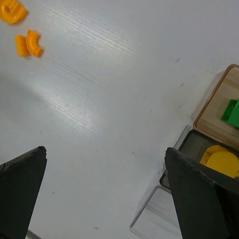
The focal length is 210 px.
1. Identify whether the tan box at (214, 113) is left or right of the gripper in the image. Tell me briefly.
With the gripper as reference, the tan box at (214, 113) sits to the right.
2. what depth is the tan box at (214, 113) at
Tell me briefly.
The range from the camera to the tan box at (214, 113) is 29.0 centimeters.
